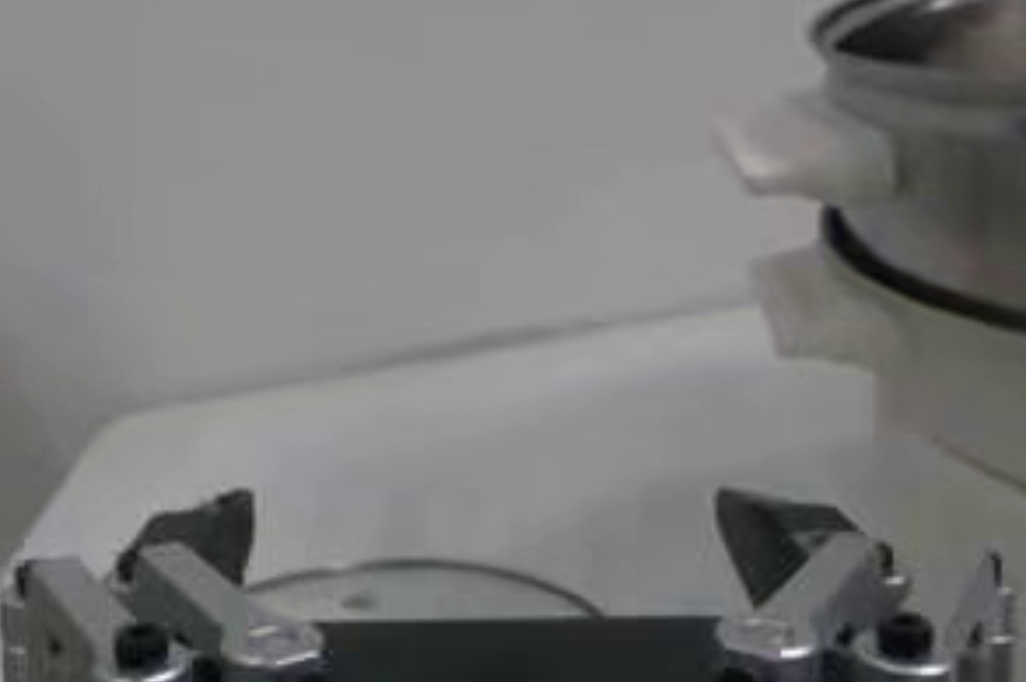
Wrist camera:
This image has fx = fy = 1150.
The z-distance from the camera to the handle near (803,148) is 36.4 cm.
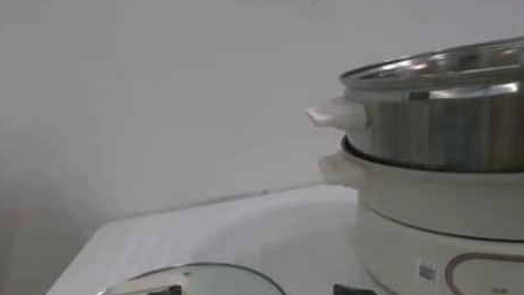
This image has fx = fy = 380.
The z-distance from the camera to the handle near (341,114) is 34.6 cm.
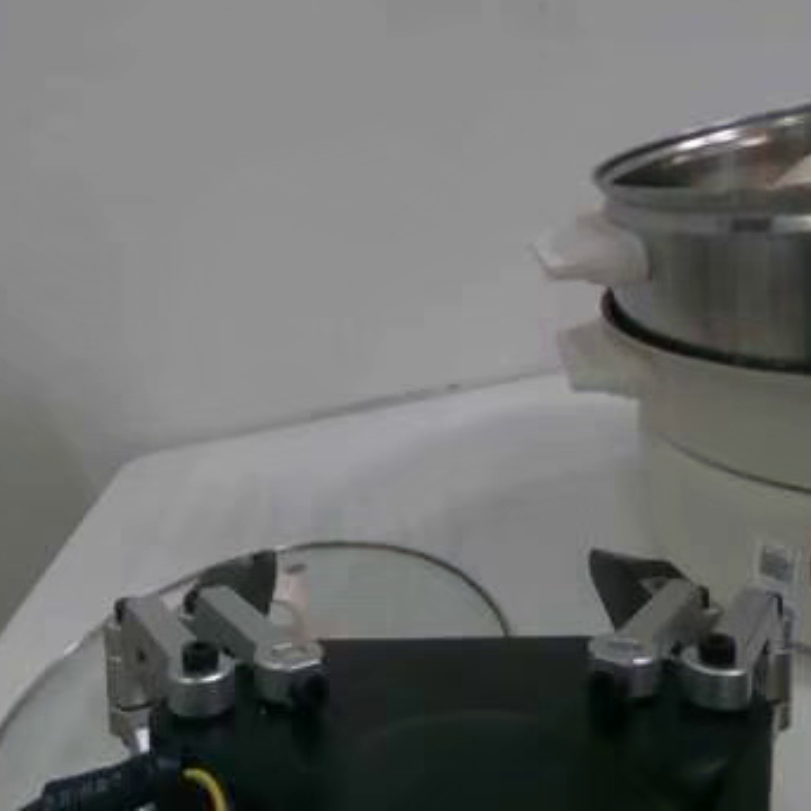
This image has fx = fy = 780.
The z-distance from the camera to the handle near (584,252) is 36.5 cm.
